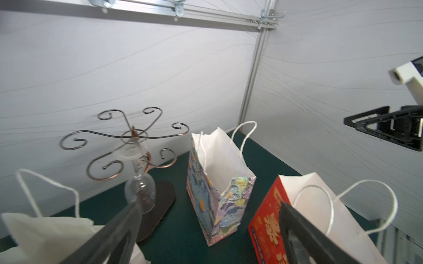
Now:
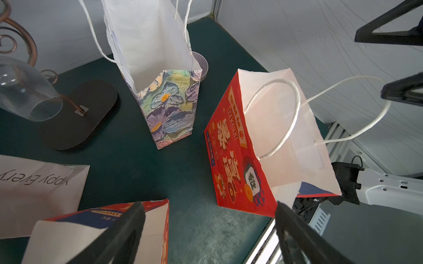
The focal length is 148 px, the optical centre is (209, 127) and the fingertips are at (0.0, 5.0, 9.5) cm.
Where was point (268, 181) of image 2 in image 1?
out of view
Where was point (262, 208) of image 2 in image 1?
out of view
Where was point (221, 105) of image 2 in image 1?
[266, 202]
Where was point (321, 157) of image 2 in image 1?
[370, 250]
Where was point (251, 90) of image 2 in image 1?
[293, 190]
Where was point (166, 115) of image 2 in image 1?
[225, 210]
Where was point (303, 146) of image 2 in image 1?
[350, 239]
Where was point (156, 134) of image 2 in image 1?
[215, 228]
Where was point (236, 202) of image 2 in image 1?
out of view
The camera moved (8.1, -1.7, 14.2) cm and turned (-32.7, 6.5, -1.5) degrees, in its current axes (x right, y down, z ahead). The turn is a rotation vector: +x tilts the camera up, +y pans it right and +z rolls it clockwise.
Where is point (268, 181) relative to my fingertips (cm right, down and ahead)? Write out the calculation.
In image 1: out of view, so can't triangulate
Estimated depth ≈ 24.4 cm
Right of the camera ≈ 9.8 cm
Down from the camera ≈ 8.3 cm
From the fingertips = (right, down, depth) − fingertips = (9.8, 8.3, 24.4) − (0.0, 5.0, 9.5) = (9.8, 3.3, 14.9) cm
Is that point where the fingertips would close? no
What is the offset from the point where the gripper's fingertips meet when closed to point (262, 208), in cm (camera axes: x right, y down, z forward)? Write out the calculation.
In image 1: out of view, so can't triangulate
Estimated depth ≈ 19.8 cm
Right of the camera ≈ 7.1 cm
Down from the camera ≈ 10.2 cm
From the fingertips = (right, down, depth) − fingertips = (7.1, 10.2, 19.8) − (0.0, 5.0, 9.5) = (7.1, 5.2, 10.3) cm
Is that point where the fingertips would close? no
